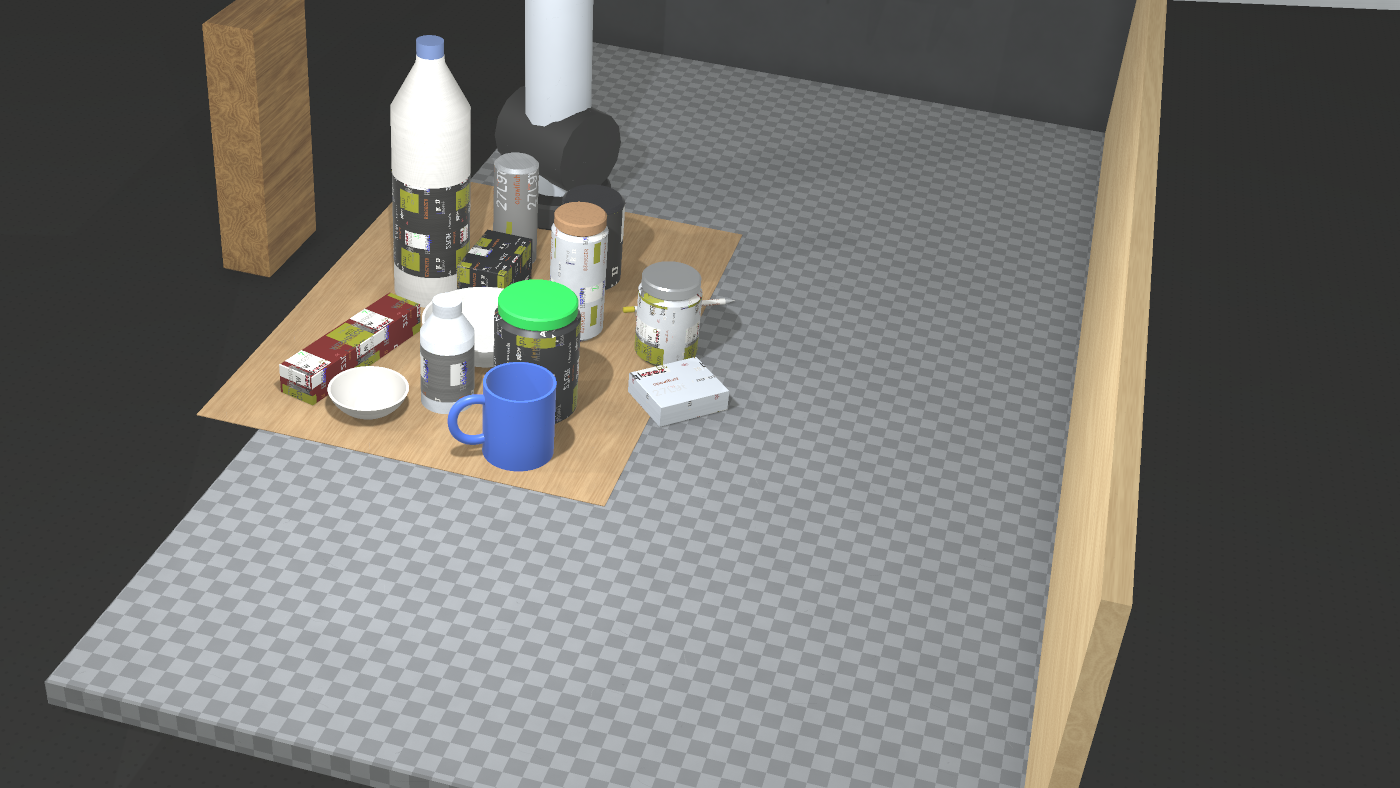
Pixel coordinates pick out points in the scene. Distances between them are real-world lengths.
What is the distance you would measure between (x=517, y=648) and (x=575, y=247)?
1.714ft

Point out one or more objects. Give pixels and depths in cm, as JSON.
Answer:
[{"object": "jar", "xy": [541, 334], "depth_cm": 170.7}]

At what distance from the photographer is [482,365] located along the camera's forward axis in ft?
6.017

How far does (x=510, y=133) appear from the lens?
2.111 m

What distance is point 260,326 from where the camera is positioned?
3.118m

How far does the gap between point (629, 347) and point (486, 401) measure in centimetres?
27.9

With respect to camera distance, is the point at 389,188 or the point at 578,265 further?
the point at 389,188

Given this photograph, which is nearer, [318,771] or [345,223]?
[318,771]

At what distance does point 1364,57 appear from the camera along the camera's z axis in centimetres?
472.9

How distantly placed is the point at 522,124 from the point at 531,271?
0.684 ft

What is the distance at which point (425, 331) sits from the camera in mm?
1741

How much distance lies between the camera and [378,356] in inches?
72.91

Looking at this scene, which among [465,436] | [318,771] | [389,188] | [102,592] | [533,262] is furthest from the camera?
[389,188]

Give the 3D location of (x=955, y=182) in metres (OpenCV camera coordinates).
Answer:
(0.356, -0.295, 2.343)

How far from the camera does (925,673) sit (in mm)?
1510

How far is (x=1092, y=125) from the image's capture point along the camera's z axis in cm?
252.3

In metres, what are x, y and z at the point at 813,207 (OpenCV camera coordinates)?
(0.151, -0.249, 2.245)

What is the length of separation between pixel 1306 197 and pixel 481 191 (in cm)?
244.5
